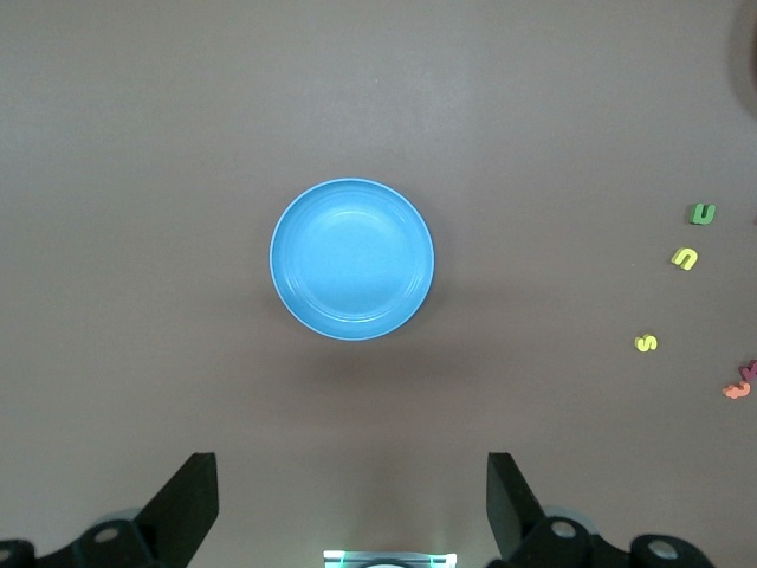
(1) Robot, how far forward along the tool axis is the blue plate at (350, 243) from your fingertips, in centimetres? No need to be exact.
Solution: 40 cm.
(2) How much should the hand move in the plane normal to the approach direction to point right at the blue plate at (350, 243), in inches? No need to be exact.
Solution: 1 in to the left / 3 in up.
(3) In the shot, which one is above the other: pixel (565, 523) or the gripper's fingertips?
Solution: The gripper's fingertips.
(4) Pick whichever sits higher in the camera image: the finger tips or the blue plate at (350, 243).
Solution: The blue plate at (350, 243).
